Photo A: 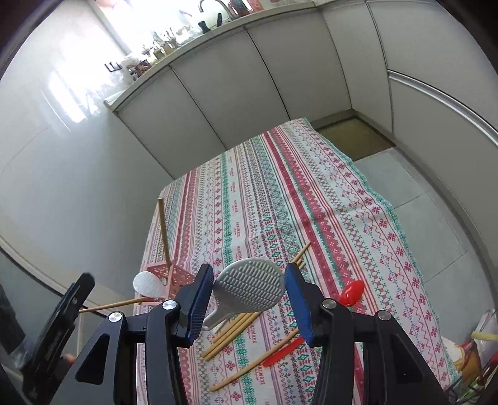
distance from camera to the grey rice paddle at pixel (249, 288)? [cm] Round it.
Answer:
Close to 12 cm.
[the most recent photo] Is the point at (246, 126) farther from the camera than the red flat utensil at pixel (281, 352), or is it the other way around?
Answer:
The farther one is the point at (246, 126).
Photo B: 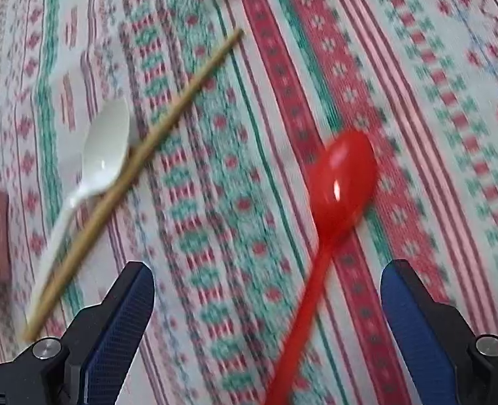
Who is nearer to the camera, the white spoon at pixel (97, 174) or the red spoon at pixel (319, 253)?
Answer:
The nearer one is the red spoon.
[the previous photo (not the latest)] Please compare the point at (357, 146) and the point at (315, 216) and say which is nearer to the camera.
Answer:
The point at (315, 216) is closest.
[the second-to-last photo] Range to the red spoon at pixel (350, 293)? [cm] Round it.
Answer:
Depth: 23 cm.
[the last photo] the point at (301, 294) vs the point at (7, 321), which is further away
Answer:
The farther one is the point at (7, 321).
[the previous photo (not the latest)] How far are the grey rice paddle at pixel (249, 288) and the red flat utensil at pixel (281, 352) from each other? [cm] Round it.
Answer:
Just about 19 cm.
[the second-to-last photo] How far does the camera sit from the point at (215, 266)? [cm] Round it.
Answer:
It's 37 cm away.
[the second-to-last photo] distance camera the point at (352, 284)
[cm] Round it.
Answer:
About 24 cm.
